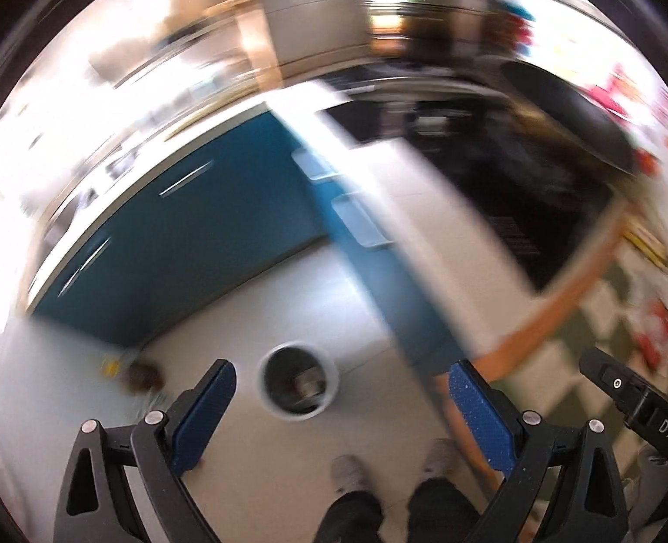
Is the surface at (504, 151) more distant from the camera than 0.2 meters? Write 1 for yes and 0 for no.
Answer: 1
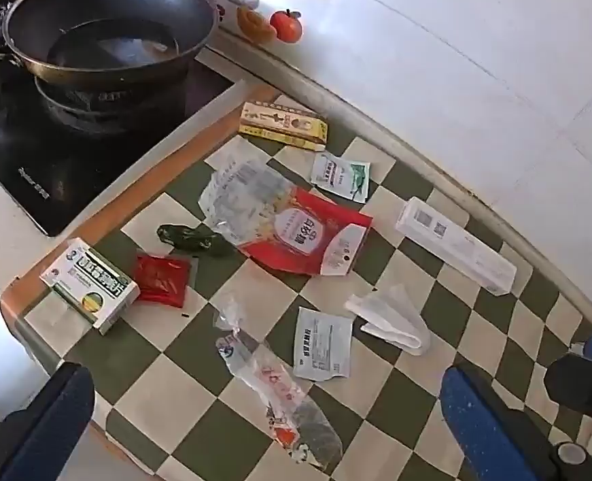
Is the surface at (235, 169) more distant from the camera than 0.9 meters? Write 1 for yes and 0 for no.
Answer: 0
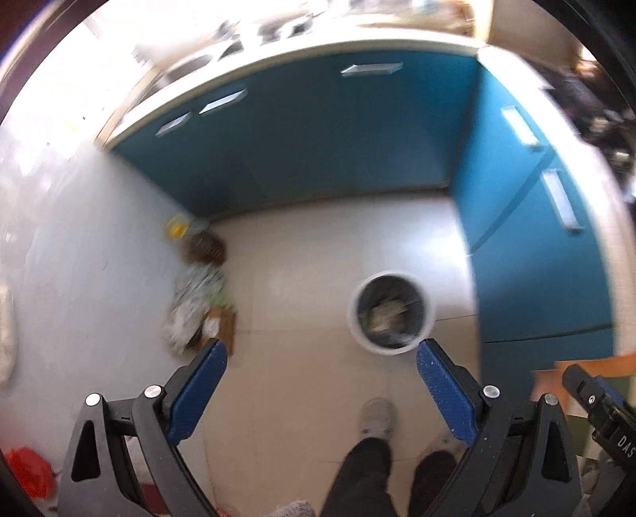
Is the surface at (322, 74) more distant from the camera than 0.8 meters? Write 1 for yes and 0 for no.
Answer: 0
